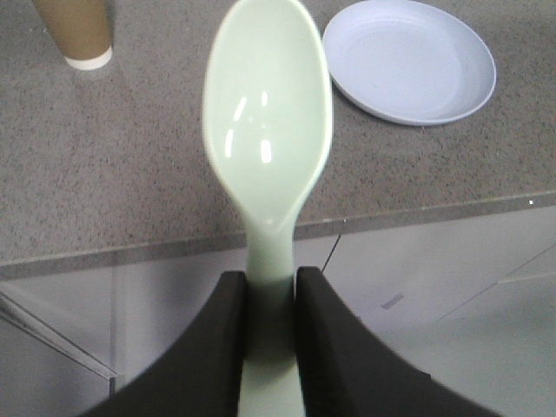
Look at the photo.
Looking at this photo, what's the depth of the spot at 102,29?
~51.0 cm
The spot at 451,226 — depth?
~53.5 cm
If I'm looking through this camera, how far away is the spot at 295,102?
~11.3 cm
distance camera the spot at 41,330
~62.5 cm
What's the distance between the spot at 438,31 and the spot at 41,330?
~70.6 cm
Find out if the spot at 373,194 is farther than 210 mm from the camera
Yes
